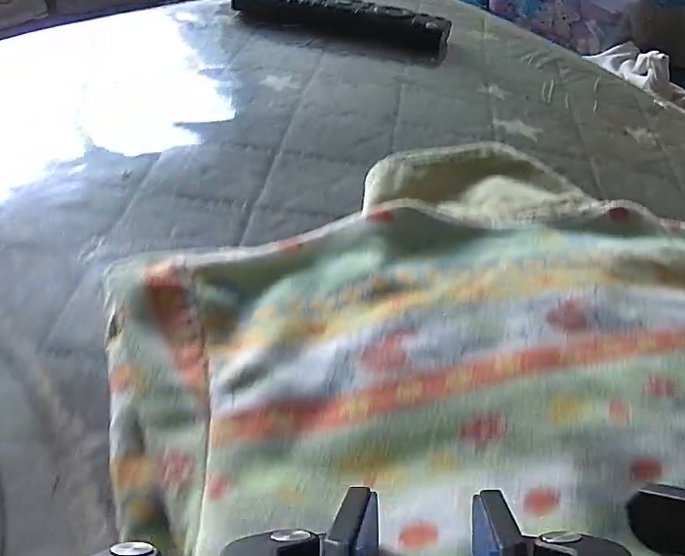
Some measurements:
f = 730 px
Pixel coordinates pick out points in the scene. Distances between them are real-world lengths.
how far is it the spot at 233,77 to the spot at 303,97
49 millimetres
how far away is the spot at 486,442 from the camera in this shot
191 millimetres
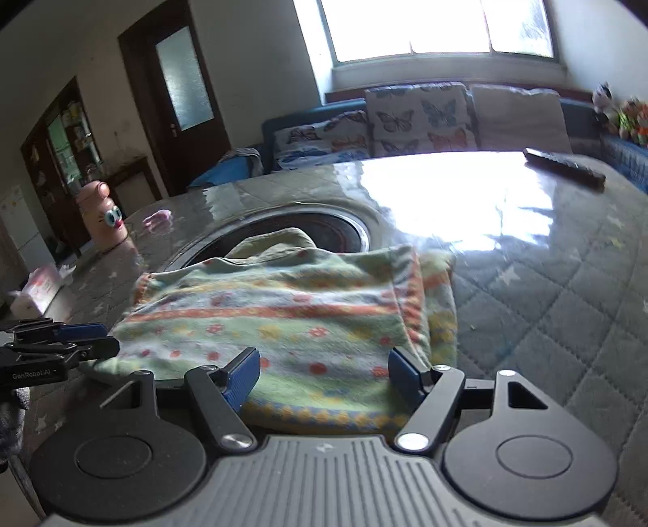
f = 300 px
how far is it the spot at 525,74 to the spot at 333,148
1836 millimetres
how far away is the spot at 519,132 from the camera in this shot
1273 millimetres
